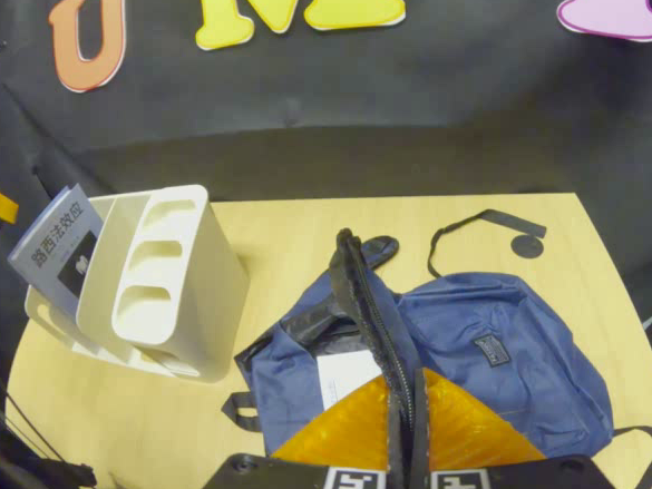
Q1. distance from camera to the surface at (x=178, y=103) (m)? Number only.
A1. 0.656

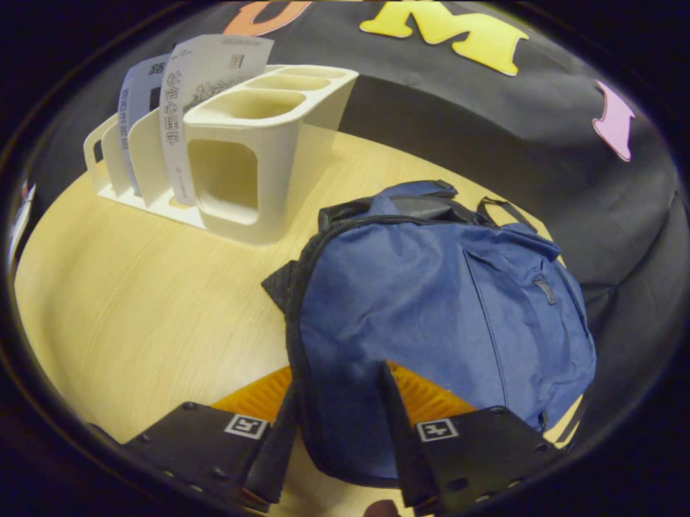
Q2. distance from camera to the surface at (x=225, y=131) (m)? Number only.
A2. 0.161

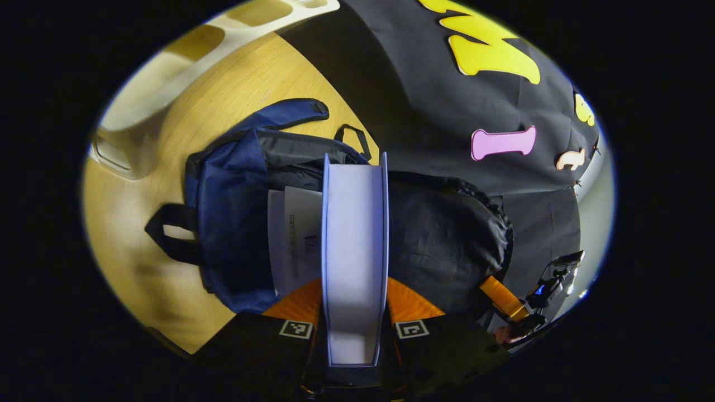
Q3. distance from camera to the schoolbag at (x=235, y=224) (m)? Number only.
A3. 0.156

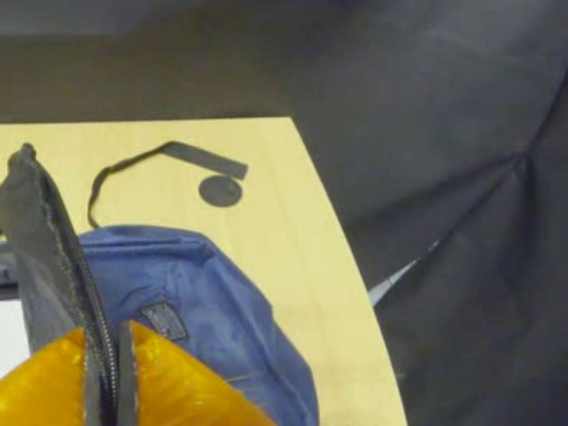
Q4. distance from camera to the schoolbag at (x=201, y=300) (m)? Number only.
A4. 0.442

